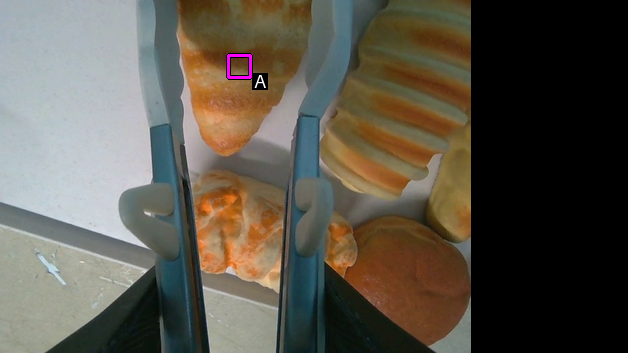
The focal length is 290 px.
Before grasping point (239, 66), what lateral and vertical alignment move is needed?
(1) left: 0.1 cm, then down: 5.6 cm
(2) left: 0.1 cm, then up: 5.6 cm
2
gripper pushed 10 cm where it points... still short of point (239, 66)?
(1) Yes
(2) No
2
